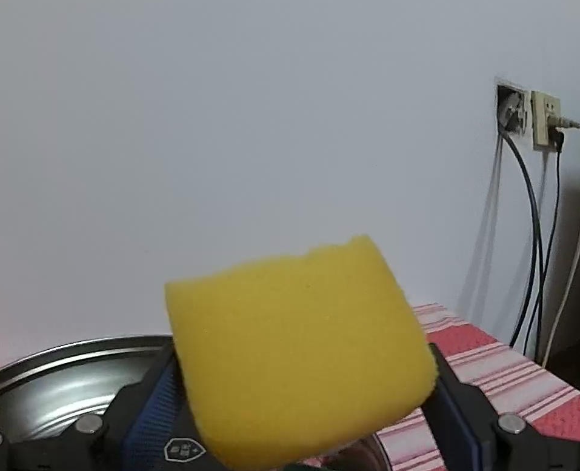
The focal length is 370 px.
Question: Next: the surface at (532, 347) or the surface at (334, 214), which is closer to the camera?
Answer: The surface at (334, 214) is closer to the camera.

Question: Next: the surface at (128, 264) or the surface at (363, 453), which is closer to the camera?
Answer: The surface at (363, 453) is closer to the camera.

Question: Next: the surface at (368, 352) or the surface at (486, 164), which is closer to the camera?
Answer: The surface at (368, 352) is closer to the camera.

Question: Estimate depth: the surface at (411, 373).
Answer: Its depth is about 8 centimetres.

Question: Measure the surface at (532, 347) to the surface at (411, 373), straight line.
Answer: About 64 centimetres, straight-line.

